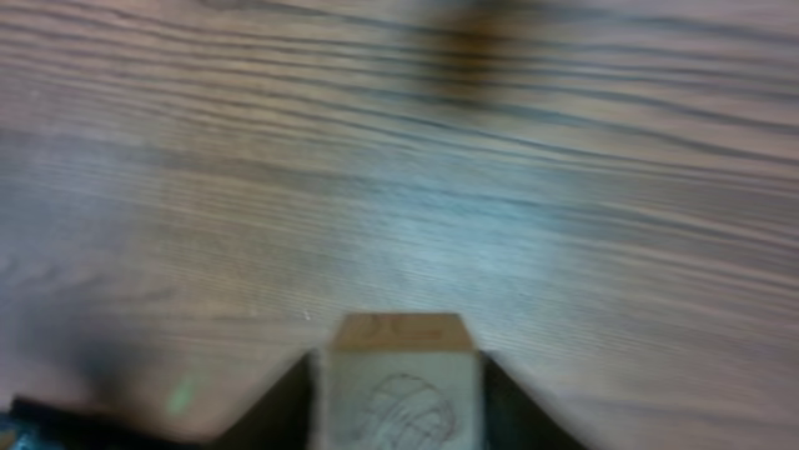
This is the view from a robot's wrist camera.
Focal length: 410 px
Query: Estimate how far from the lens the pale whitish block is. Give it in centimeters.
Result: 7.7
